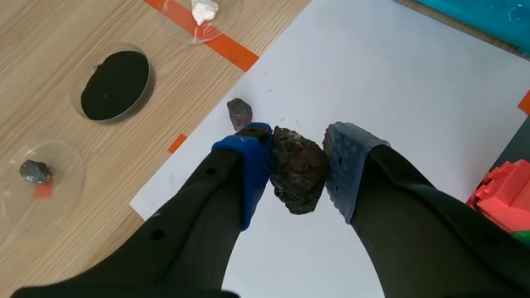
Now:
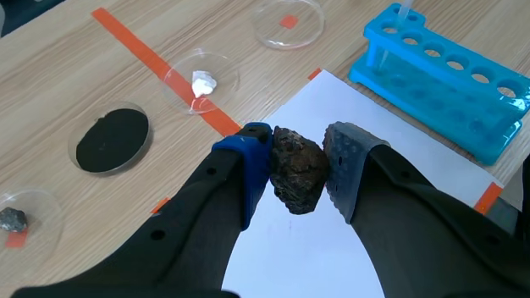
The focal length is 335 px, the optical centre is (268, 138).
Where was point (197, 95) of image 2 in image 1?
[199, 22]
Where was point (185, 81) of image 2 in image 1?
[185, 9]
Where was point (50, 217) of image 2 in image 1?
[71, 165]
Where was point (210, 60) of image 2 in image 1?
out of view
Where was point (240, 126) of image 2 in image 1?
[249, 50]
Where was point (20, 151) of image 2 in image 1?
[31, 106]
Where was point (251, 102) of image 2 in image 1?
[258, 21]
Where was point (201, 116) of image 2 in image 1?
[207, 44]
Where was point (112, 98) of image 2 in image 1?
[111, 39]
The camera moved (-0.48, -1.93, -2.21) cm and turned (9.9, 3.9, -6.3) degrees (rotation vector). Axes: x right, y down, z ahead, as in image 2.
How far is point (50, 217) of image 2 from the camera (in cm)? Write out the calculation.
Match in image 1: (71, 165)
Lens distortion: small
With the camera's turn undone = (71, 165) rotated by (-9.9, -3.9, 6.3) degrees = (28, 202)
Parallax in x = 28 - 50 = -22 px
Pixels from centre = 28 - 268 = -240 px
Depth = (focal length × move right - pixels from centre × move ahead) / parallax = (335 × (-0.48) - (-240) × (-2.21)) / (-22) = (-160.8 - 530.4) / (-22) = -691.2 / (-22) = 31.4 cm
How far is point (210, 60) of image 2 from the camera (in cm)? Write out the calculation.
Match in image 1: out of view, so can't triangulate
Depth ≈ 40.5 cm
